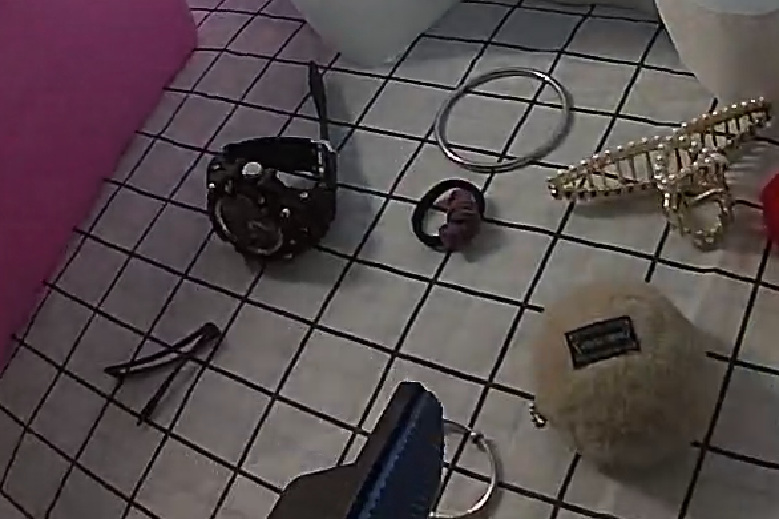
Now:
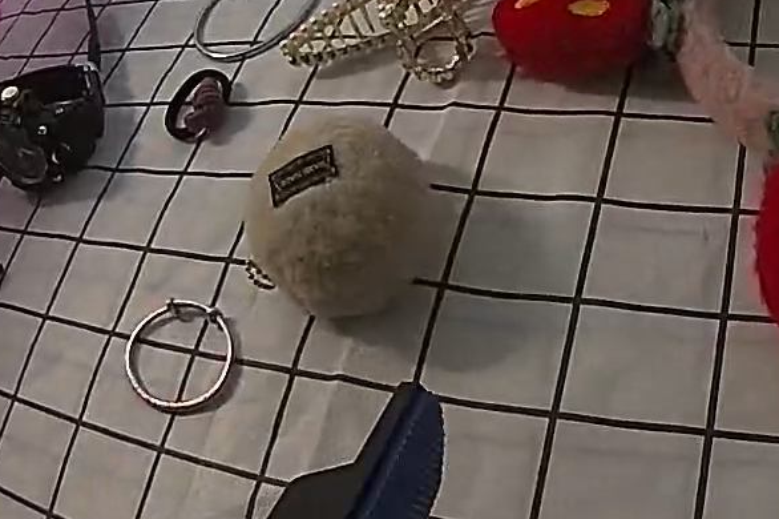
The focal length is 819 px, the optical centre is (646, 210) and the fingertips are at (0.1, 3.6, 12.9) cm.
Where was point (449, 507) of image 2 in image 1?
out of view
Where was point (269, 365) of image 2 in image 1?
[533, 494]
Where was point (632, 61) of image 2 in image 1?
out of view
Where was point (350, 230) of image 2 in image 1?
[649, 405]
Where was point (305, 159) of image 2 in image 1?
[606, 325]
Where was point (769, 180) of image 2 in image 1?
out of view
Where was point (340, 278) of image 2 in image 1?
[633, 444]
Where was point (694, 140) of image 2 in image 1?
out of view
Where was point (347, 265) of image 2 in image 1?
[642, 435]
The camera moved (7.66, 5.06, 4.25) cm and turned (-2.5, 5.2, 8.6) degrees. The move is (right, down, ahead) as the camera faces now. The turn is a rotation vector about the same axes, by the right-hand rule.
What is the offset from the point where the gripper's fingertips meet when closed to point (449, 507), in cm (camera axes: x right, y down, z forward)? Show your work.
Same point in image 1: out of view, so can't triangulate
Estimated depth ≈ 23.0 cm
Right of the camera ≈ -5.9 cm
Down from the camera ≈ 8.9 cm
Offset = (right, down, depth) - fingertips = (-5.9, 8.9, 23.0) - (0.1, 3.6, 12.9) = (-6.0, 5.3, 10.1) cm
Between the fingers? no
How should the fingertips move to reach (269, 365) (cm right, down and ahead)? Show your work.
Same point in image 1: (533, 494)
Lens distortion: too large to triangulate
Estimated depth ≈ 26.2 cm
Right of the camera ≈ -13.2 cm
Down from the camera ≈ 5.4 cm
Offset = (right, down, depth) - fingertips = (-13.2, 5.4, 26.2) - (0.1, 3.6, 12.9) = (-13.3, 1.8, 13.3) cm
Between the fingers? no
